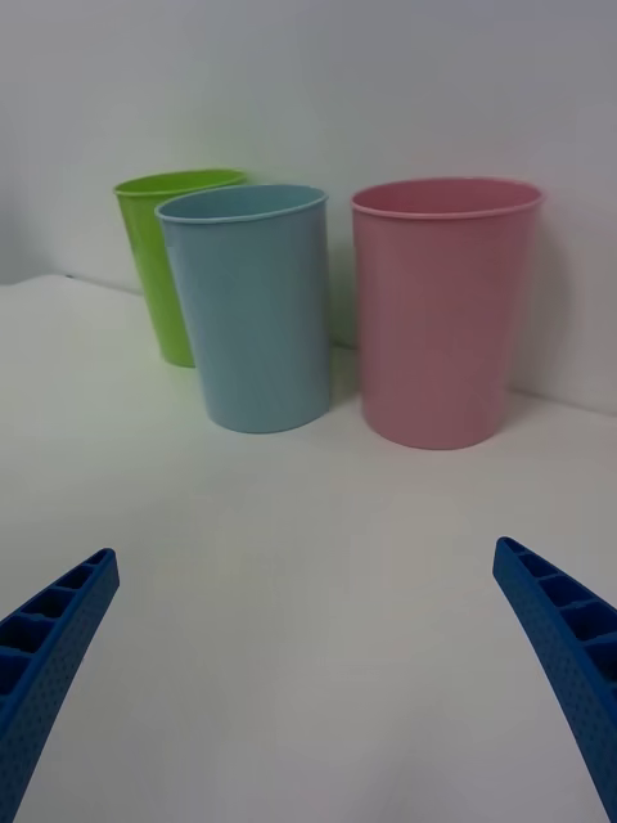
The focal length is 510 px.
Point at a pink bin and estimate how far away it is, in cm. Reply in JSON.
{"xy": [440, 287], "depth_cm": 40.0}
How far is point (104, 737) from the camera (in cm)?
29.1
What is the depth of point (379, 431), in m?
0.52
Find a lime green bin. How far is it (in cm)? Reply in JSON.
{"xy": [138, 203], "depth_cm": 56.2}
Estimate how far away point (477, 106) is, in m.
0.45
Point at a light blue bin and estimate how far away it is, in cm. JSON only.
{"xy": [251, 287], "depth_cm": 44.5}
